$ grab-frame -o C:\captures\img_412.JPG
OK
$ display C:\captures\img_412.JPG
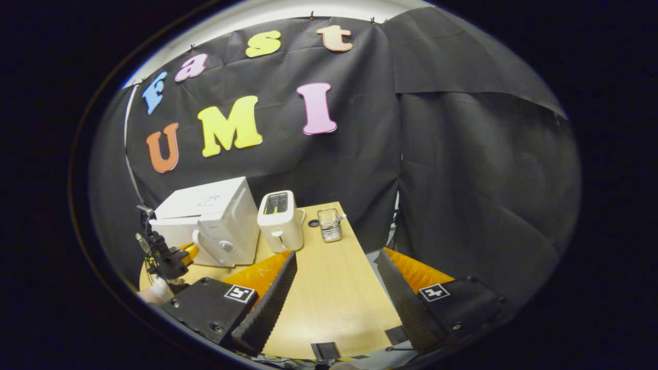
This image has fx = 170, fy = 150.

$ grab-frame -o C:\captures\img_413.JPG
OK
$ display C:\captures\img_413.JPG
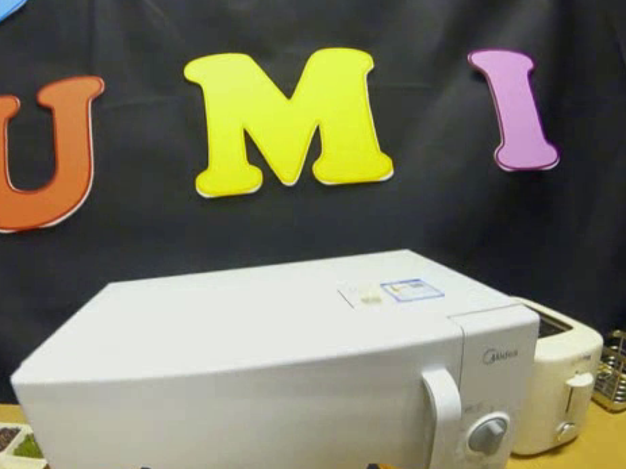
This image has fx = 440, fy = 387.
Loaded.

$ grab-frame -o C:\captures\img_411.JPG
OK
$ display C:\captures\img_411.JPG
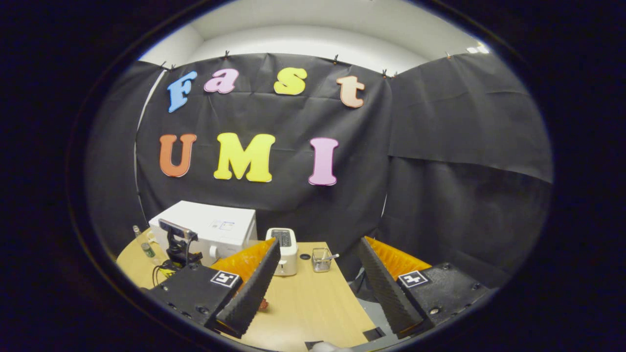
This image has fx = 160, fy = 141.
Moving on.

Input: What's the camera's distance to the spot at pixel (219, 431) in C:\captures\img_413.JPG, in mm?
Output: 255mm.
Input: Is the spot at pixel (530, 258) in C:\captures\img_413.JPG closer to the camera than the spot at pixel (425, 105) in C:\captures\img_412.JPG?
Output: No.
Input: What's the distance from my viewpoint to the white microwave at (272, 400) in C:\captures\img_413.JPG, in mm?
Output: 259mm.
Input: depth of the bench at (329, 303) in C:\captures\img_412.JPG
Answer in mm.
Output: 352mm.
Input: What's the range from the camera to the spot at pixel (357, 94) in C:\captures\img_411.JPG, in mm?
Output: 885mm.
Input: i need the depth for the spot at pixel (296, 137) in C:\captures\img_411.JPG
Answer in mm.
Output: 876mm.
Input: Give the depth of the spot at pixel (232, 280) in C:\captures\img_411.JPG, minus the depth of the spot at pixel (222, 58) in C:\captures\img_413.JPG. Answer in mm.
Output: -639mm.
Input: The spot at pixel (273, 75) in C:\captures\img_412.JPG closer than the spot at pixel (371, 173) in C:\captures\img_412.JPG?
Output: Yes.
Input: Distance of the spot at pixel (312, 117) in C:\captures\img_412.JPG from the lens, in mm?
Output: 730mm.
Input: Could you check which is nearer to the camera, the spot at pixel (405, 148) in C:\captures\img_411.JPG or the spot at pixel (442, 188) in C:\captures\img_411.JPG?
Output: The spot at pixel (442, 188) in C:\captures\img_411.JPG.
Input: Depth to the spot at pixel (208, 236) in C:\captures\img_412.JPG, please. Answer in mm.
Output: 377mm.
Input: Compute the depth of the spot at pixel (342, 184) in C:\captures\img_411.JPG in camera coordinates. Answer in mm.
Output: 954mm.
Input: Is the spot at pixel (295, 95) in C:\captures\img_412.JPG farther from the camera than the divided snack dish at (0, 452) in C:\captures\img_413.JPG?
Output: Yes.
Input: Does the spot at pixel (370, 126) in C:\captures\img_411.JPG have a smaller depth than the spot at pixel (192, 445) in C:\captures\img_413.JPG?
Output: No.
